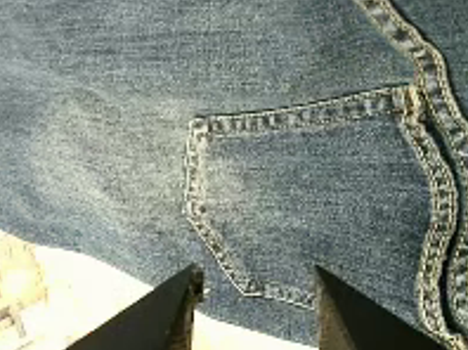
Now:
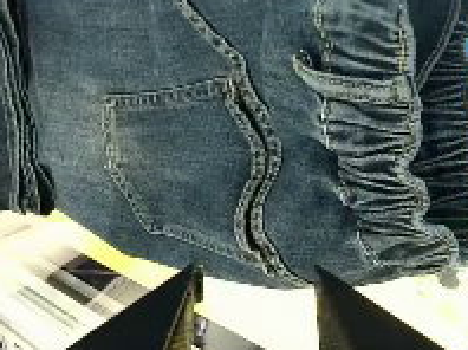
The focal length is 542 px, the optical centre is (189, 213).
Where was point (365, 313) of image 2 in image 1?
on the gripper
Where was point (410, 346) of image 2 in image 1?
on the gripper
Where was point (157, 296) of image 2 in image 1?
on the gripper
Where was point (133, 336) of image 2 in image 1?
on the gripper
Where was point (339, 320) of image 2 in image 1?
on the gripper
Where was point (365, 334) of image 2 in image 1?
on the gripper
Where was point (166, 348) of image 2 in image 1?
on the gripper
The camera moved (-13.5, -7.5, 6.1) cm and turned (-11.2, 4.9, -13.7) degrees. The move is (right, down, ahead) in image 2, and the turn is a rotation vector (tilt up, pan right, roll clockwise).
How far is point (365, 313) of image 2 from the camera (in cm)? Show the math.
Same point in image 1: it moves with the camera, so can't triangulate
Depth: about 12.8 cm
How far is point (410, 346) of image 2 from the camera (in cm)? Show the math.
Same point in image 1: it moves with the camera, so can't triangulate
Depth: about 11.2 cm
